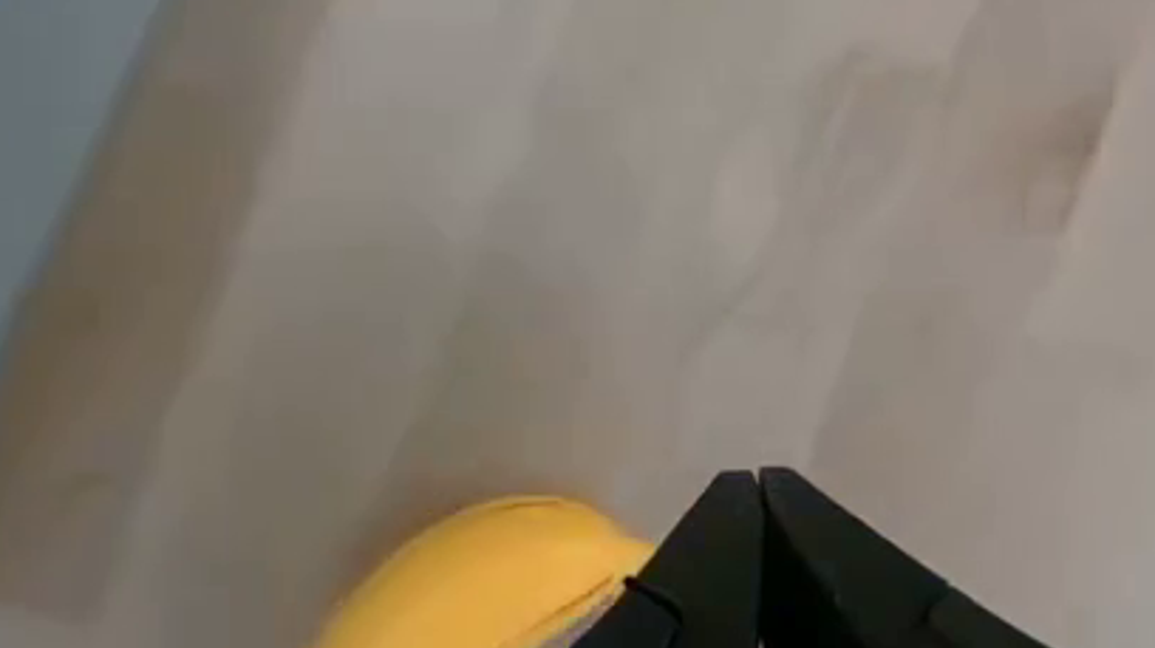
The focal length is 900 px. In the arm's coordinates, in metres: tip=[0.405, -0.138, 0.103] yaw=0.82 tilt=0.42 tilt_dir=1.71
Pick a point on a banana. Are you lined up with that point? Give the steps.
Banana: at (462, 598)
Where the gripper would land: (576, 403)
Gap right in the image ≈ -0.029 m
Gap up in the image ≈ -0.038 m
Image right, in the arm's axes = (cos(yaw), sin(yaw)) = (cos(0.82), sin(0.82)) = (0.682, 0.731)
Image up, in the arm's axes = (-sin(yaw), cos(yaw)) = (-0.731, 0.682)
Move = gap right · image right + gap up · image up = -0.029 · (0.682, 0.731) + (-0.038) · (-0.731, 0.682) = (0.008, -0.047) m
Target = tip + move = (0.405, -0.138) + (0.008, -0.047) = (0.413, -0.185) m
Distance to move = √(0.008² + (-0.047)²) = 0.048 m
Lined up (within 0.02 m)? 0.048 ≥ 0.02, so no
